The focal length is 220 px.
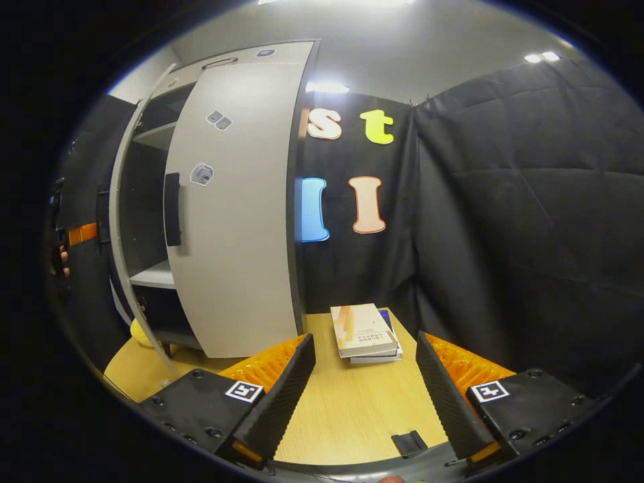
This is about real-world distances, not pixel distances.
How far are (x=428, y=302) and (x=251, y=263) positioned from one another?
0.90 m

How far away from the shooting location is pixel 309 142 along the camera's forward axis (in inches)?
36.05

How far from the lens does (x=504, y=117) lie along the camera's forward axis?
42.2cm

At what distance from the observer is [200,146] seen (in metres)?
0.30

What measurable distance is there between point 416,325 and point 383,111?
4.608 feet

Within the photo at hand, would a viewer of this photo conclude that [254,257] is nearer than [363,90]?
Yes

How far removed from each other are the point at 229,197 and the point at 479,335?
38.97 inches

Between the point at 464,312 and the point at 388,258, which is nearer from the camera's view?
the point at 464,312

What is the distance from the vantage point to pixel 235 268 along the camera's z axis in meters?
0.39

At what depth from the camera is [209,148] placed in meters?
0.31

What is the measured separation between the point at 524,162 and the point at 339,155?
2.653ft

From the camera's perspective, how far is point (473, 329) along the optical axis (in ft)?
2.11

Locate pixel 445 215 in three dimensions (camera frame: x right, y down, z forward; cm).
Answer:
(54.7, -14.1, 83.0)

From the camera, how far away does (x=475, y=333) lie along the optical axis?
0.63 meters

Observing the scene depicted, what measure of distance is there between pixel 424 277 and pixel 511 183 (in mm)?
652

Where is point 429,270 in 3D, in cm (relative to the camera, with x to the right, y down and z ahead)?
(50.7, 15.6, 90.4)

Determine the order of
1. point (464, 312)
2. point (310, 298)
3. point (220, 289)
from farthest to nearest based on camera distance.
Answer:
point (310, 298), point (464, 312), point (220, 289)

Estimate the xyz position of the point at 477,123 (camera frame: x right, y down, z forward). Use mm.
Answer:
(596, -565, 558)

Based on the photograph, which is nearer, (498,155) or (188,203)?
(188,203)

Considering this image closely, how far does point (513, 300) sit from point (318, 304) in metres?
0.84

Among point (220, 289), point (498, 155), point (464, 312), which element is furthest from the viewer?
point (464, 312)

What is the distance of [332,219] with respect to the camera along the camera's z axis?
948 mm

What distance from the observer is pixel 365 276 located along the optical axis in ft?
3.32
